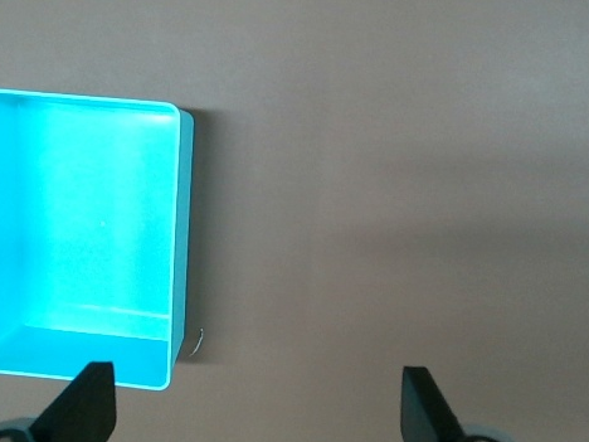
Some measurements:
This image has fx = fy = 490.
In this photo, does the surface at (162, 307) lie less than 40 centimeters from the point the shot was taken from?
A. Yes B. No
B. No

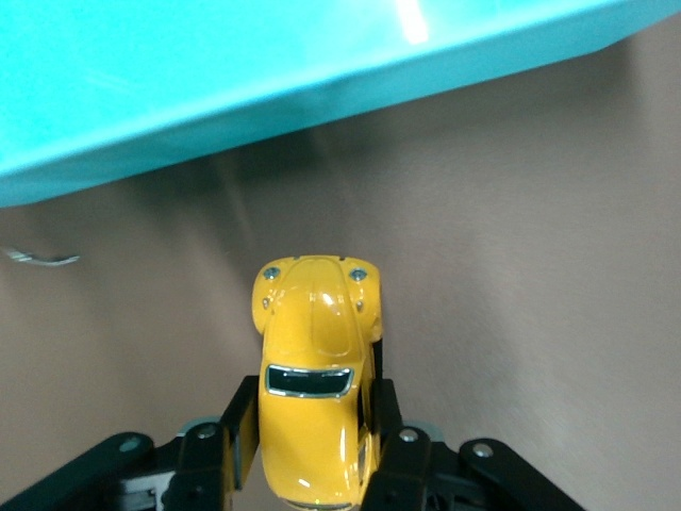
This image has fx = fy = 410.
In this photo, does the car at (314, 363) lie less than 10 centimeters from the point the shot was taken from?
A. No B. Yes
A. No

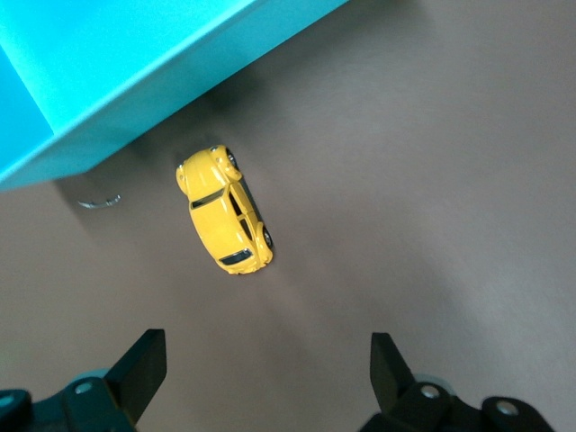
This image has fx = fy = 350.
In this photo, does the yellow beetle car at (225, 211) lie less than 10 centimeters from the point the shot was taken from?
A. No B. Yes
A. No

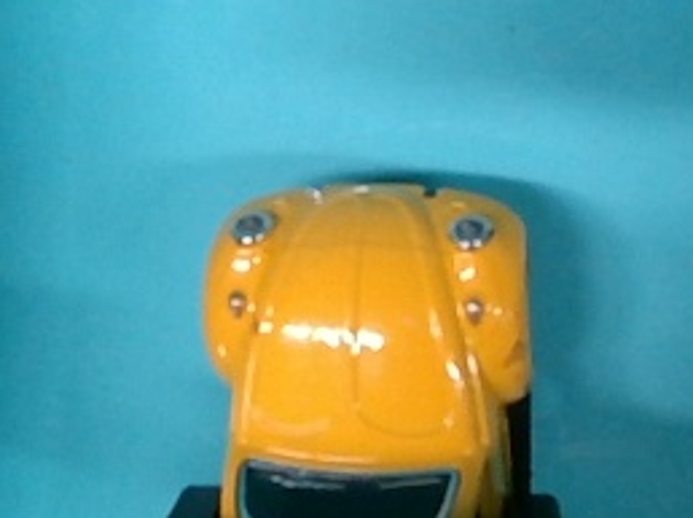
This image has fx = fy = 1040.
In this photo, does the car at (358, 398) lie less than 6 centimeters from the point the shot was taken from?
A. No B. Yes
A. No

